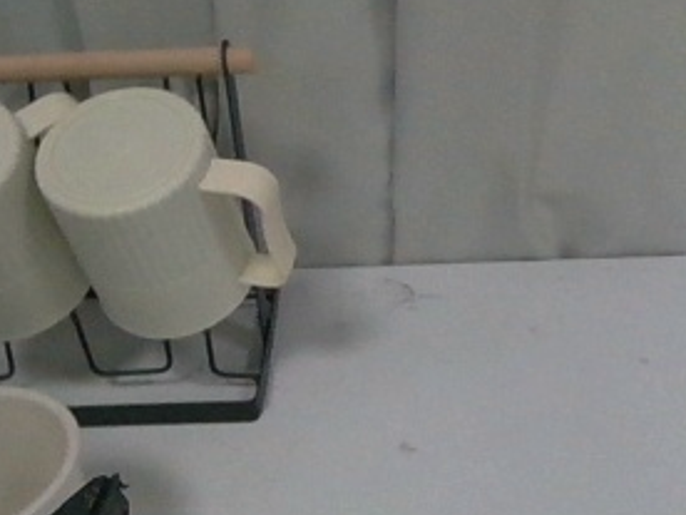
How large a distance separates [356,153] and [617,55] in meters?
0.16

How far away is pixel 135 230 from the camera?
42.5cm

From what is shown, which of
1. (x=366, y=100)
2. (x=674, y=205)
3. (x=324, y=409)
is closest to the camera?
(x=324, y=409)

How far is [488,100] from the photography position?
0.56 m

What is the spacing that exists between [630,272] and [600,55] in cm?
14.8

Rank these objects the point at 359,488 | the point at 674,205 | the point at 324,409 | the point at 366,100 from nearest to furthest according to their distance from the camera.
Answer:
the point at 359,488 → the point at 324,409 → the point at 366,100 → the point at 674,205

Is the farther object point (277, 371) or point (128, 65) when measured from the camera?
point (277, 371)

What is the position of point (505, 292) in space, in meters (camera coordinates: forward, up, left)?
(0.607, -0.022, -0.101)

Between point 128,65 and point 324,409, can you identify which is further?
point 324,409

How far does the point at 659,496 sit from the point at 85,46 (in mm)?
374

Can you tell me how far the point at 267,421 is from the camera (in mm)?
514

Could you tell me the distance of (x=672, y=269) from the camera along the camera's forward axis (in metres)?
0.62

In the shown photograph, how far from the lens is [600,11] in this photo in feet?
1.72

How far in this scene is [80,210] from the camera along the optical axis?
1.372ft

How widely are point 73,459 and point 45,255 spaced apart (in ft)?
0.39

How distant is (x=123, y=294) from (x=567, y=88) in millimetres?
270

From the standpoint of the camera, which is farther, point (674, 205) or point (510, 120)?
point (674, 205)

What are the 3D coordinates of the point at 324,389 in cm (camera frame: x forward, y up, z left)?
(53.5, -7.1, 0.9)

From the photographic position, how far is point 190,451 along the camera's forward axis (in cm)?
49.9

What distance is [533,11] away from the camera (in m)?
0.53

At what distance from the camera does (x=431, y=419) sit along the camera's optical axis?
0.51 meters

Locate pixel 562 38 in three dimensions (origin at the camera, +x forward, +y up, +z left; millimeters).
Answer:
(534, 120, -121)

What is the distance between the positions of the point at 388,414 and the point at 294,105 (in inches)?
7.13
